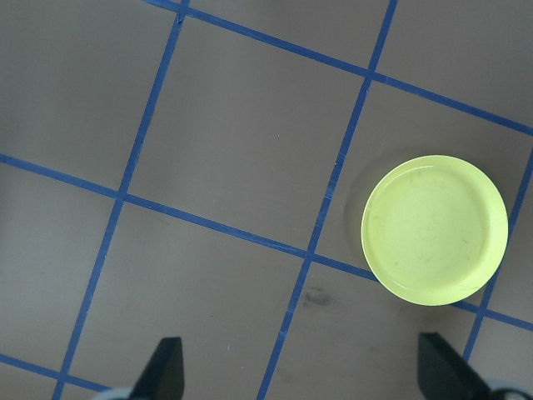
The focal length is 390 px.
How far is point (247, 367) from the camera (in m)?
0.486
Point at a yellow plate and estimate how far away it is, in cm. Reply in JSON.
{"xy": [434, 227], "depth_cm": 48.5}
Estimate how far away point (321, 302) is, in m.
0.486
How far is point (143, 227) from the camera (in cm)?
47.3
